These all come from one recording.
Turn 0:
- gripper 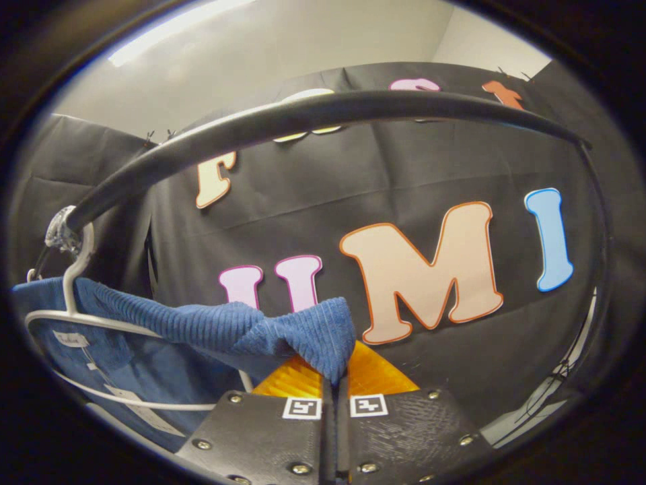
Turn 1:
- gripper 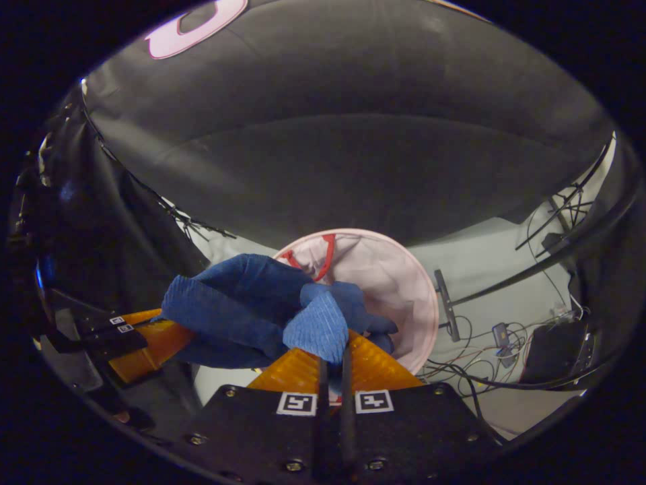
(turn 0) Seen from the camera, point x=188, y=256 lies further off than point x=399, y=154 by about 145mm.
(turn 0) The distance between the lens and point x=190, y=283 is 579mm.
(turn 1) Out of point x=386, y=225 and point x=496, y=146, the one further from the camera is point x=386, y=225.
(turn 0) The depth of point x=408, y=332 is 408mm.
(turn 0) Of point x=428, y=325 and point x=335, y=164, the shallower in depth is point x=428, y=325.
